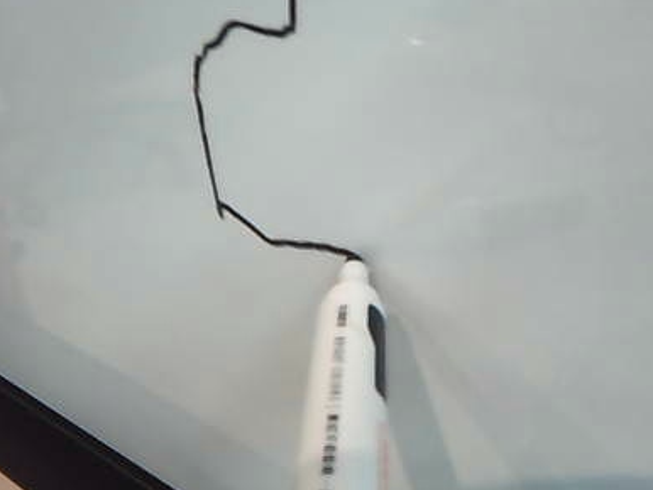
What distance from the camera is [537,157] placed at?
0.473 ft

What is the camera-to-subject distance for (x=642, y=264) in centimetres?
13.8

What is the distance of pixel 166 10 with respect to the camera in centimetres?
19.9

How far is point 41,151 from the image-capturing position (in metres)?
0.287

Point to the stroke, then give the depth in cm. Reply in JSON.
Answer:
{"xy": [205, 127], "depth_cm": 21.2}

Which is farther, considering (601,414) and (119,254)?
(119,254)

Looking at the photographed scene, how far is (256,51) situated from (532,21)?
0.239ft

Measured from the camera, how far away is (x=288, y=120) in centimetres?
18.7

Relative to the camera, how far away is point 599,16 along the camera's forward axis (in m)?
0.124

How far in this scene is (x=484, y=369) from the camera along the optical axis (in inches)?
7.09

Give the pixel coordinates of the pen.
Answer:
[337, 446]

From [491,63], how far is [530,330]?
0.192 feet

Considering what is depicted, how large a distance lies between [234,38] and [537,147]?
8.1 centimetres

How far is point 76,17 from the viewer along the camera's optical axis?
230mm

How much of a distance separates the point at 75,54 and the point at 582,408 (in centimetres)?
17.7

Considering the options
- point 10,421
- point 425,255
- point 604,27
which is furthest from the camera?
point 10,421

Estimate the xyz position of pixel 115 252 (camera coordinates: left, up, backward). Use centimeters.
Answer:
(7.5, -0.3, -28.6)

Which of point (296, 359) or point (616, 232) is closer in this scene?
point (616, 232)

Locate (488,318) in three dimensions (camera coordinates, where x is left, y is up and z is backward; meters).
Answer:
(-0.037, -0.017, -0.172)
